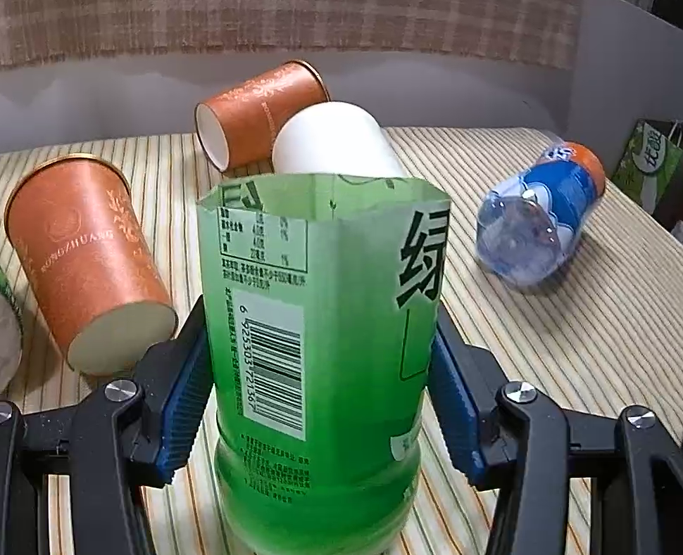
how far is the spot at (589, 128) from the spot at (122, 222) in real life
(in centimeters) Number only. 68.4
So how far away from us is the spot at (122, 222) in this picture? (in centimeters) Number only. 16.7
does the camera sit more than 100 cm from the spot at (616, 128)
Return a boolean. False
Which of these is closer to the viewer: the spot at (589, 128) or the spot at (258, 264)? spot at (258, 264)
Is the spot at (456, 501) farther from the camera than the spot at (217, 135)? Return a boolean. False
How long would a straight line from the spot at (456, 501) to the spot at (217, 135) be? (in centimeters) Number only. 25.6
